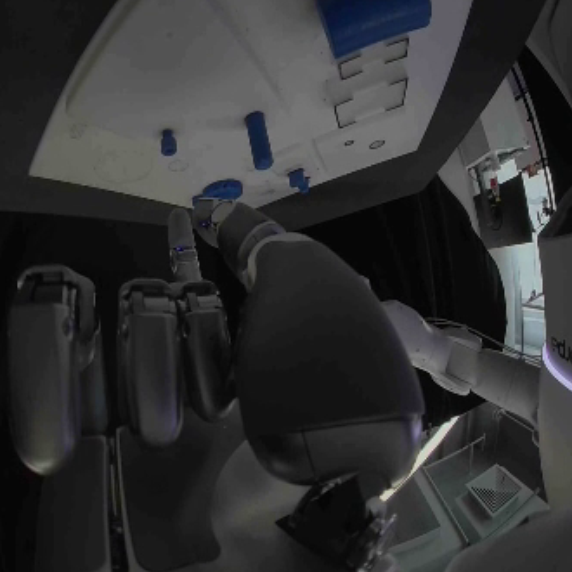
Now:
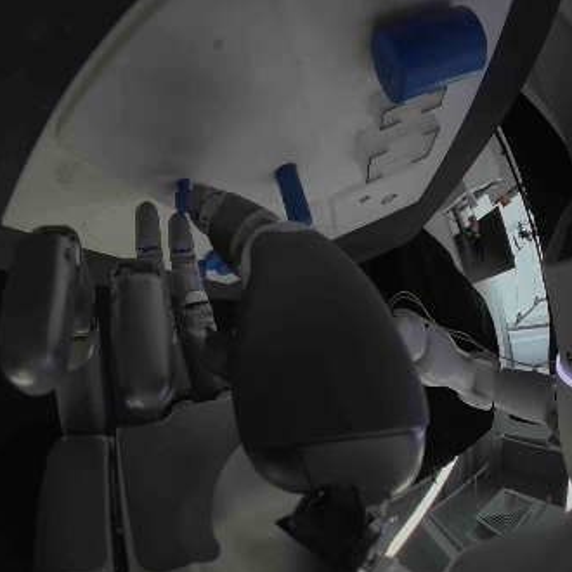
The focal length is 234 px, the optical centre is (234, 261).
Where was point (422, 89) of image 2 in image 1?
[358, 44]
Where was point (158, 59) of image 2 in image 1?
[131, 52]
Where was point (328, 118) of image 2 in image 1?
[290, 71]
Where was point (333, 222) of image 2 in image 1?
[322, 163]
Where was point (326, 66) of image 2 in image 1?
[276, 30]
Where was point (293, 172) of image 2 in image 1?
[260, 119]
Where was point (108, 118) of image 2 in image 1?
[103, 94]
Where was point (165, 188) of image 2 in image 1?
[155, 135]
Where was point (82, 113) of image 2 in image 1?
[84, 93]
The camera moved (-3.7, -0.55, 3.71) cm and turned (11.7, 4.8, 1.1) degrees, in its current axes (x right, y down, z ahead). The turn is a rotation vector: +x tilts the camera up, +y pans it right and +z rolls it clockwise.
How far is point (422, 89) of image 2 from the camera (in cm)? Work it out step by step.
In image 1: (358, 44)
Lens distortion: too large to triangulate
Estimated depth ≈ 8.3 cm
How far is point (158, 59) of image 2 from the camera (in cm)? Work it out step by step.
In image 1: (131, 52)
Lens distortion: too large to triangulate
Estimated depth ≈ 7.5 cm
